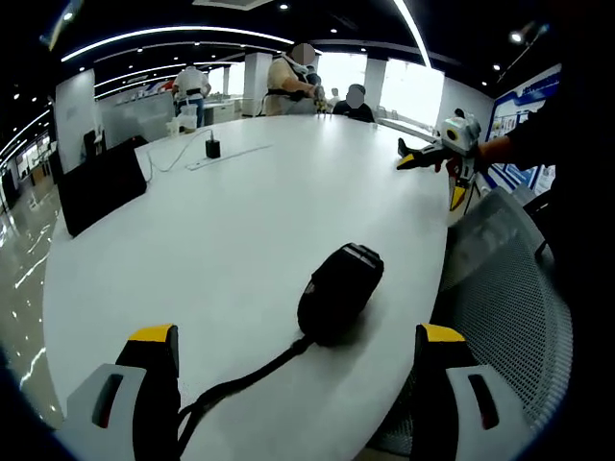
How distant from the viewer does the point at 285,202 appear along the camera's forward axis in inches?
14.56

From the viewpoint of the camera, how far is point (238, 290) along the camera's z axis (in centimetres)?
21.8

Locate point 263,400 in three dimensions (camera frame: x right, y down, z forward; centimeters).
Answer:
(-3.4, 14.2, 13.0)

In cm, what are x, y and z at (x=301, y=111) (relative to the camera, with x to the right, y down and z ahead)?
(-2.5, -107.6, 155.2)

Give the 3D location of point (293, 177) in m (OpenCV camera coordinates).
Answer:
(-0.024, -0.134, 0.457)

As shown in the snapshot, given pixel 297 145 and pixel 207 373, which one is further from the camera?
pixel 297 145

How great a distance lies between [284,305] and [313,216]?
6.87 inches

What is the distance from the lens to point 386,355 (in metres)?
0.17

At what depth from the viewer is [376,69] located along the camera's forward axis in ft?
12.41

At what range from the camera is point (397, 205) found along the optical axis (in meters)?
0.41

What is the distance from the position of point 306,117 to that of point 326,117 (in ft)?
0.66

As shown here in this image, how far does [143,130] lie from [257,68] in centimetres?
573.9

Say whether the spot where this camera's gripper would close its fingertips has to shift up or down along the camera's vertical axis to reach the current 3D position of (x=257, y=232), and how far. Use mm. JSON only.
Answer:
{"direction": "up", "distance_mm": 62}

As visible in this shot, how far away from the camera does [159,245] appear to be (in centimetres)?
25.1

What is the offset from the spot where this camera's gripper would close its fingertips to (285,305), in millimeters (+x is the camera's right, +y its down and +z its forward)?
(-23, 18, 95)

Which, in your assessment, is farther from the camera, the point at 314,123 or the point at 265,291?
the point at 314,123

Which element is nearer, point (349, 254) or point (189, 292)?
point (349, 254)

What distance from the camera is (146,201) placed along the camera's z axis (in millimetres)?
336

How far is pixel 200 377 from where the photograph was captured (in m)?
0.14

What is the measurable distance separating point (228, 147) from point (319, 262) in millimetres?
555

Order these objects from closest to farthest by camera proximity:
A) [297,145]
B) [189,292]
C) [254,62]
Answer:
[189,292] < [297,145] < [254,62]

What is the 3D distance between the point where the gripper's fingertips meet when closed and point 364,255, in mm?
72

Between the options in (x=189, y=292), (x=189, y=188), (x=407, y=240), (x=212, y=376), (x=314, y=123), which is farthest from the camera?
(x=314, y=123)

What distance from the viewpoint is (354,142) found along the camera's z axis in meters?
0.83

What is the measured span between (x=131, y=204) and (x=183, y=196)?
138mm

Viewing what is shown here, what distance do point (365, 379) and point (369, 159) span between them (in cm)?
65.4

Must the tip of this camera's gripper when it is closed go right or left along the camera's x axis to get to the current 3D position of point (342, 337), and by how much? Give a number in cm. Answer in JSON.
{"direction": "right", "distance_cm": 3.6}
